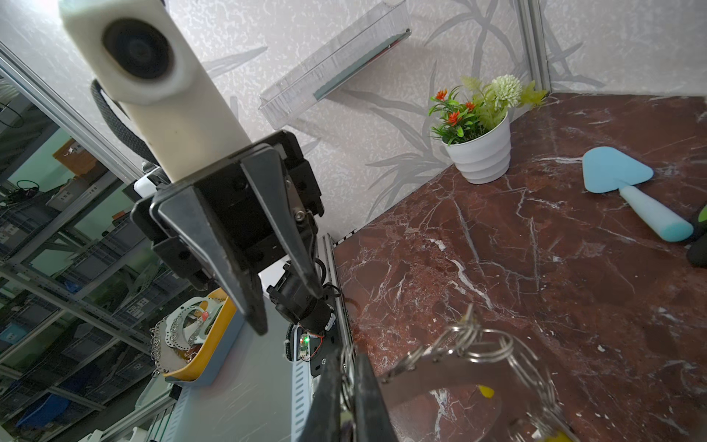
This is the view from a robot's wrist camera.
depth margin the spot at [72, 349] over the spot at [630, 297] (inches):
79.1
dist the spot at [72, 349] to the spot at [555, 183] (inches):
143.1
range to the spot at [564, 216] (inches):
15.8
